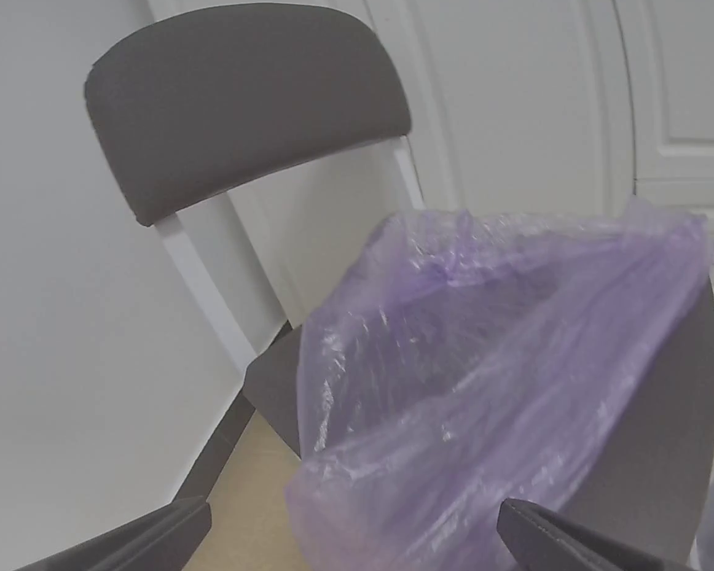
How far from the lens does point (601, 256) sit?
247mm

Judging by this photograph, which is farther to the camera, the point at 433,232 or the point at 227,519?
the point at 227,519

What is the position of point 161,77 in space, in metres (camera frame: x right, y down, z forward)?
(-0.175, -0.200, 0.245)

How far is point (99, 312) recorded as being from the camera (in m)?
0.540

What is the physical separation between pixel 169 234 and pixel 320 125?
203 mm

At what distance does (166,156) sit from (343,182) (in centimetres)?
39.3

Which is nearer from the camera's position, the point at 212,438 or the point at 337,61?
the point at 337,61

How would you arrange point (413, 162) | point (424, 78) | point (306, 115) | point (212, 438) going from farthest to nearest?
point (212, 438) → point (413, 162) → point (424, 78) → point (306, 115)

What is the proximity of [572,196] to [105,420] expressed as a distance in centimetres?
99.2

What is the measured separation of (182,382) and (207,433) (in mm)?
158

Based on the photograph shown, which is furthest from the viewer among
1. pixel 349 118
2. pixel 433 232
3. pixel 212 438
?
pixel 212 438

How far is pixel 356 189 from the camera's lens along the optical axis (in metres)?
0.614

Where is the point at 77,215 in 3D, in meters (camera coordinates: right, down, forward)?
(-0.563, -0.170, 0.523)

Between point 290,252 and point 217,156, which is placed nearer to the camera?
point 217,156

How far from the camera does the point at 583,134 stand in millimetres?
462

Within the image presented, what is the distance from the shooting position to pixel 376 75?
1.313 feet

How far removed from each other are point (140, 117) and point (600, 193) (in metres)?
0.676

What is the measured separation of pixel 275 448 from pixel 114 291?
54.9 cm

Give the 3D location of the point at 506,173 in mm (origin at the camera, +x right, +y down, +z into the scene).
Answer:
(261, -205, 534)

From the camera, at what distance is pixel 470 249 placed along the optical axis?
0.271 m

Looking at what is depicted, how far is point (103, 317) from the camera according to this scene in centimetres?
54.7

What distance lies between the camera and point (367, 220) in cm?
64.0

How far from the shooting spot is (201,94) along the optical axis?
268 millimetres
